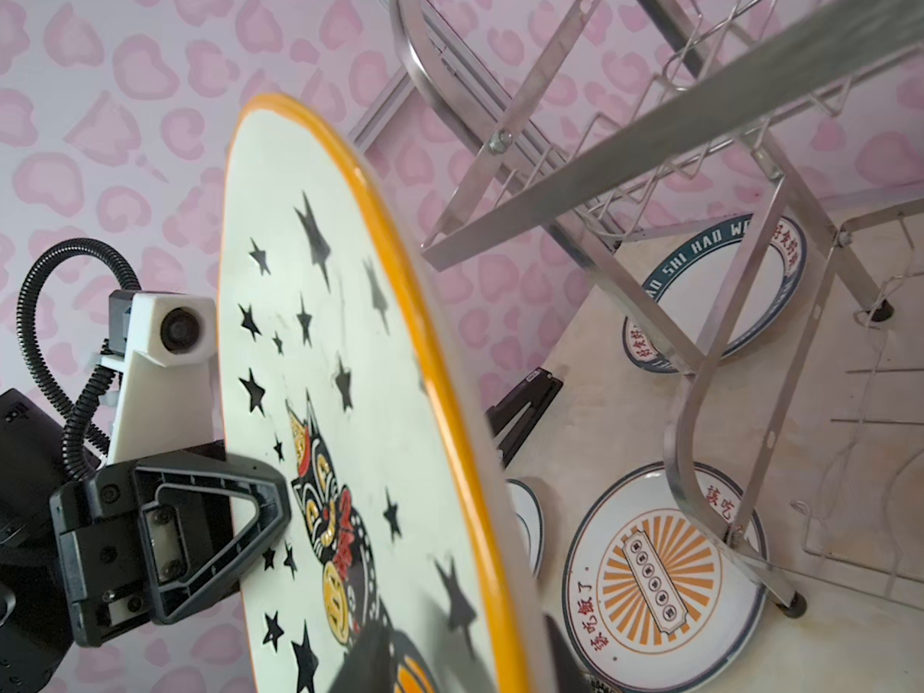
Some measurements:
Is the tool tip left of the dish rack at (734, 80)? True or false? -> true
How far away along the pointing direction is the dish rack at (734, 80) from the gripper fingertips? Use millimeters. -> 42 millimeters
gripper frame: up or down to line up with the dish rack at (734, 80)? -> up
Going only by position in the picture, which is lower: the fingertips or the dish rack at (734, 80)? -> the fingertips
